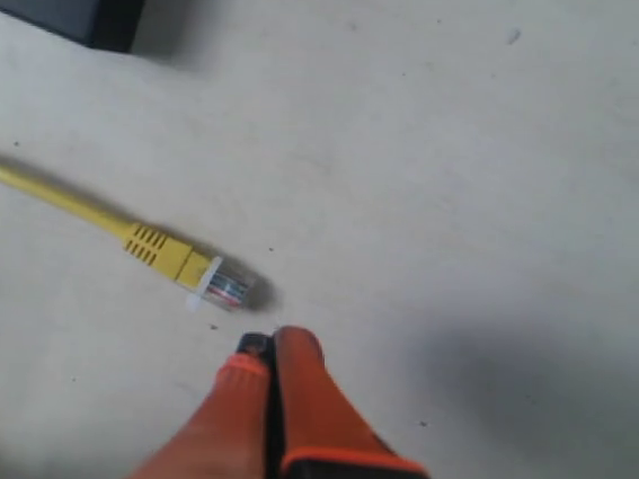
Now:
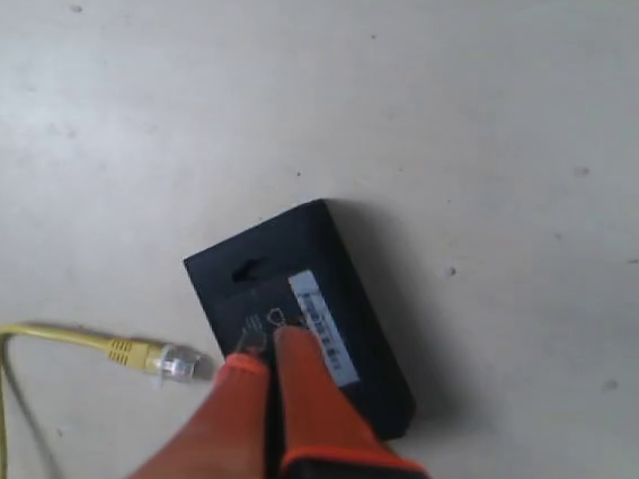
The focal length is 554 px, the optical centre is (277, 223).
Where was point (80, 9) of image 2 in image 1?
out of view
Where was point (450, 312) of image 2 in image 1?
[597, 189]
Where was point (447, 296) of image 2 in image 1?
[600, 169]
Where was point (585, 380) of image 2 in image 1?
out of view
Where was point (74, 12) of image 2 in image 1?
out of view
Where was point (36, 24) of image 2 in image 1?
out of view
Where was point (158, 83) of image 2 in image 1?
out of view
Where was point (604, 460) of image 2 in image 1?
out of view
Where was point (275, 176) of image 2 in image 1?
out of view
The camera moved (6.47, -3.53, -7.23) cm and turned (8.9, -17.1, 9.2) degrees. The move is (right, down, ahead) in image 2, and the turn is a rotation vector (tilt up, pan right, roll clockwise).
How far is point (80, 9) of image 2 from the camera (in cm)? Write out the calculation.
Same point in image 1: out of view, so can't triangulate
Depth by eye ≈ 23.8 cm
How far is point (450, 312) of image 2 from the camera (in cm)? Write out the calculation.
Same point in image 1: (597, 189)
Lens distortion: small
Corrected for the turn = (597, 189) rotated by (-8.9, 17.1, -9.2) degrees = (864, 198)
Shift in x = 864 - 450 = 414 px
Pixels from centre = 864 - 277 = 587 px
Depth = (focal length × move right - pixels from centre × move ahead) / shift = (554 × 6.47 - 587 × (-7.23)) / 414 = (3584.38 - (-4244.01)) / 414 = 7828.39 / 414 = 18.9 cm
